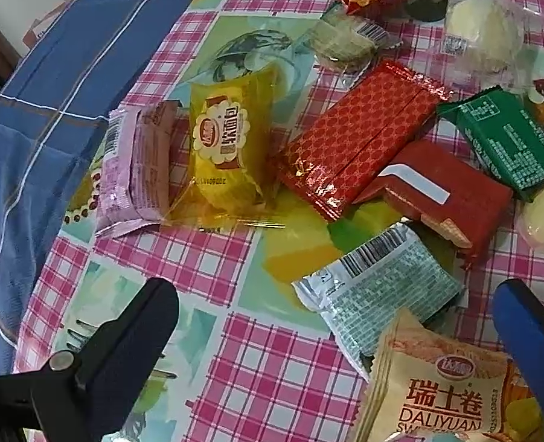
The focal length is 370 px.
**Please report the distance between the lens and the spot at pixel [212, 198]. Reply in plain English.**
Looking through the camera, the spot at pixel [212, 198] is about 211 mm away.

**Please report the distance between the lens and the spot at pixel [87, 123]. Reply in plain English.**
Looking through the camera, the spot at pixel [87, 123] is about 313 mm away.

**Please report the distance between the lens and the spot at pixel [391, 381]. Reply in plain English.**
Looking through the camera, the spot at pixel [391, 381] is about 130 mm away.

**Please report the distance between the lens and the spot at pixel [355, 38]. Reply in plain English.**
Looking through the camera, the spot at pixel [355, 38] is about 238 mm away.

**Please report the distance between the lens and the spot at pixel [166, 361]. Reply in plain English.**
Looking through the camera, the spot at pixel [166, 361] is about 208 mm away.

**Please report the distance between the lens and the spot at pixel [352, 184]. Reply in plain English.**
Looking through the camera, the spot at pixel [352, 184] is about 210 mm away.

